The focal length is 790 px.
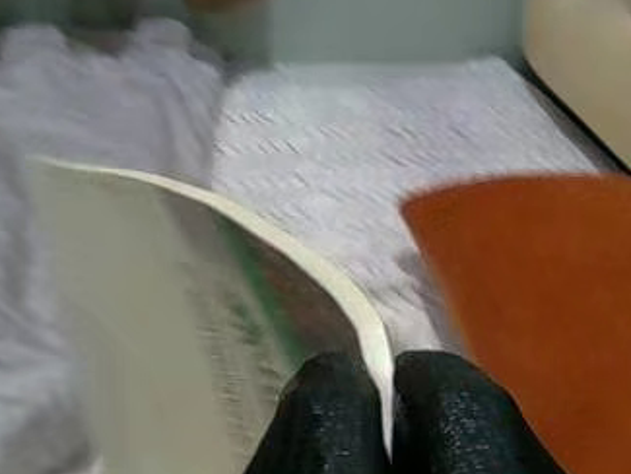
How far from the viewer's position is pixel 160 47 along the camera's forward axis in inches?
39.65

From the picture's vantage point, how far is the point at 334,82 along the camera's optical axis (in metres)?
1.032

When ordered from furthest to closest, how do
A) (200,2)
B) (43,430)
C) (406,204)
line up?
(200,2) → (406,204) → (43,430)

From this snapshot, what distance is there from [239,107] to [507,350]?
1.854 feet

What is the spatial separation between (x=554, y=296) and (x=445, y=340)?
12.7 cm

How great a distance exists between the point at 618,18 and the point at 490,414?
2.746 ft

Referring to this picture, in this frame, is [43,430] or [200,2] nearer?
[43,430]

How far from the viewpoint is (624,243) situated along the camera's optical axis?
0.524 metres

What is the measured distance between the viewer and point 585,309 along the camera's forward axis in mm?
473

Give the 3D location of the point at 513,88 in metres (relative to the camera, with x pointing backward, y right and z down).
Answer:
(-1.033, 0.257, -0.190)

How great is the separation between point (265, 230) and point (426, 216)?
0.496 m

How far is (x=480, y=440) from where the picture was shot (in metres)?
0.071

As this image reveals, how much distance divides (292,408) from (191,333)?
9.8 centimetres

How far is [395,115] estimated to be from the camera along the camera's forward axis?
95.3cm

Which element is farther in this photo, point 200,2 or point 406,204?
point 200,2

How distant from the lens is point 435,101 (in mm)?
989

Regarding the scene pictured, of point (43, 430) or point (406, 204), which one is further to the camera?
point (406, 204)

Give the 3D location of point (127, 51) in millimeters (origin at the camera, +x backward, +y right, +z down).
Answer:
(-998, -232, -226)

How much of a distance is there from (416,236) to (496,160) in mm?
282

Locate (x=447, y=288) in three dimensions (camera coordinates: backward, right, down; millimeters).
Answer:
(-560, 95, 38)

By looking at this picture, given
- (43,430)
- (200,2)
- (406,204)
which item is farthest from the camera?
(200,2)

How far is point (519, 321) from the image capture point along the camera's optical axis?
490mm

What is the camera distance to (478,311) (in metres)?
0.519
